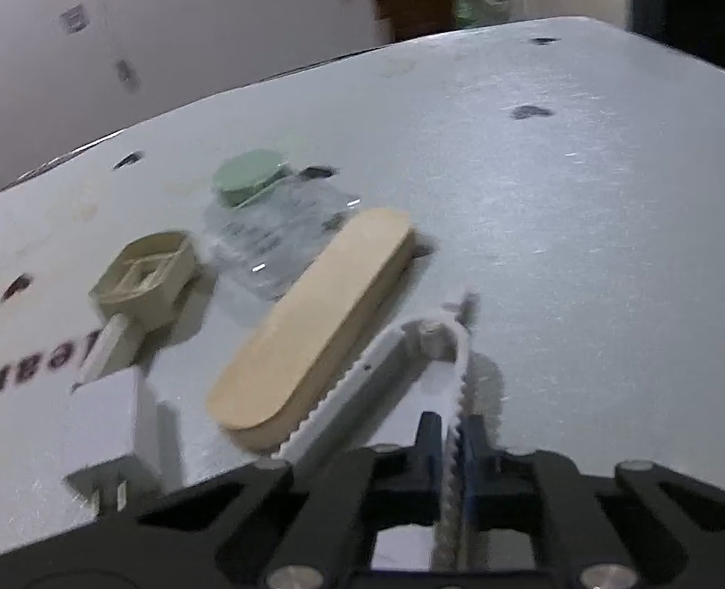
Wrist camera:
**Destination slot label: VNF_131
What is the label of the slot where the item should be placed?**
VNF_131

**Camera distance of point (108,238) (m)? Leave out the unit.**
0.342

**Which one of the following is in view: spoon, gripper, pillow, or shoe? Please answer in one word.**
Gripper

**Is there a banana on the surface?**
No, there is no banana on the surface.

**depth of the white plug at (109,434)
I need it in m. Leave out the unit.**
0.175

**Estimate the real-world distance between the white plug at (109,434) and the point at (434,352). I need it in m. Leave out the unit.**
0.122

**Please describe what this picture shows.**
A dark gripper is positioned over a pale, marked surface holding several small objects, including a white serrated plastic item, a tan piece with rounded ends, a white plug-like cube, a beige item with a handle-like part, and a clear object with a green top.

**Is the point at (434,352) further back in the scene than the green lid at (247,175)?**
no

